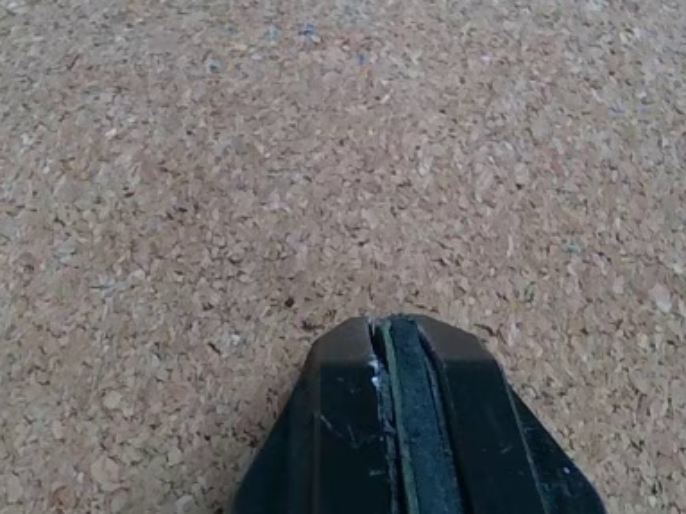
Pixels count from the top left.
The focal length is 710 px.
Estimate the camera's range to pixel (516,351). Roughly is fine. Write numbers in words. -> one hundred seven millimetres
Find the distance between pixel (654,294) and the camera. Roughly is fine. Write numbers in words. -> one hundred thirteen millimetres
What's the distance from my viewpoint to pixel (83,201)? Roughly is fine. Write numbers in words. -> one hundred nineteen millimetres
